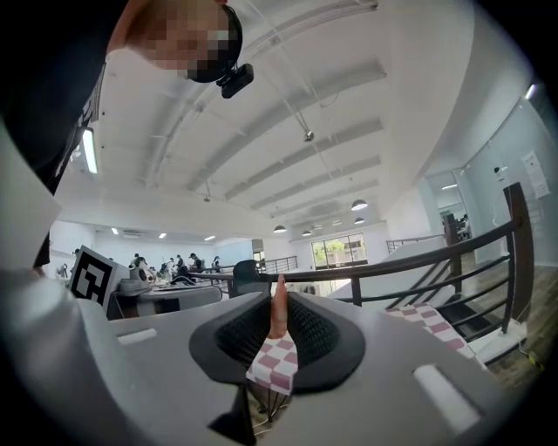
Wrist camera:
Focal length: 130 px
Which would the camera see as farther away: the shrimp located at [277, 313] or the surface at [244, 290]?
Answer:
The surface at [244, 290].
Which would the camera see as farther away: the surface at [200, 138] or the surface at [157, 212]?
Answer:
The surface at [157, 212].
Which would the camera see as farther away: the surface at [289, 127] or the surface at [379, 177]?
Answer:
The surface at [379, 177].
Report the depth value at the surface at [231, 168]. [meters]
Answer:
3.32 metres.
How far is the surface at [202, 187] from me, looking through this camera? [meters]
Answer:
3.72 metres.
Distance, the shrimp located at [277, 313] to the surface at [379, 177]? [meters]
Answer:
5.60 metres.
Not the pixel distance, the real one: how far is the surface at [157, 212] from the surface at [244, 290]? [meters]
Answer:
3.98 metres.
